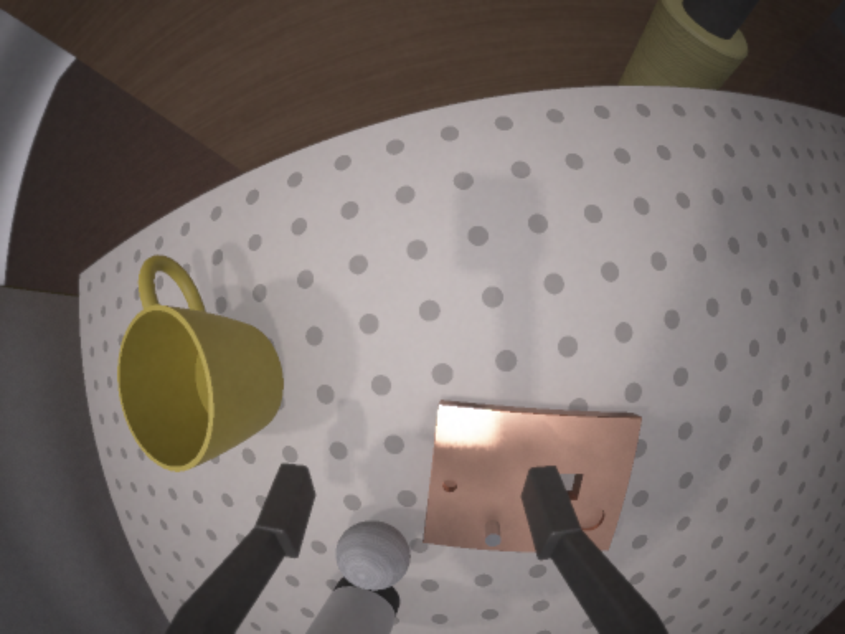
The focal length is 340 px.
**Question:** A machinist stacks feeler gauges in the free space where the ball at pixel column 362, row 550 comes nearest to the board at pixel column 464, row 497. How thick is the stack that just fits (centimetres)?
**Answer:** 0.7

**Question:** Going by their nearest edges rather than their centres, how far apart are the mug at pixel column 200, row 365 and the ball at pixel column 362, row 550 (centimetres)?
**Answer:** 7.1

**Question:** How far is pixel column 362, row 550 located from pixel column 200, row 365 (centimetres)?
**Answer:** 14.8

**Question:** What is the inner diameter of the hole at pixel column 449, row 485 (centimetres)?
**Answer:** 0.7

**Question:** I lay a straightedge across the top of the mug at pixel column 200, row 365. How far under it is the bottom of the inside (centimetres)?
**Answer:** 5.9

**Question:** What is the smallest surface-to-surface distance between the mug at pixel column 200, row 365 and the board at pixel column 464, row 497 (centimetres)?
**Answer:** 8.8

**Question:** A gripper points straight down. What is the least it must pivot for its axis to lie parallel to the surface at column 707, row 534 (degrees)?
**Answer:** 90

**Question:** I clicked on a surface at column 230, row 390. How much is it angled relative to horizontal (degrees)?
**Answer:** 88

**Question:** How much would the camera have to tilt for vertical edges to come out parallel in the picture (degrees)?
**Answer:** 81

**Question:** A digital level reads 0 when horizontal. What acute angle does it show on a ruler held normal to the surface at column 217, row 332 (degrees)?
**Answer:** 3

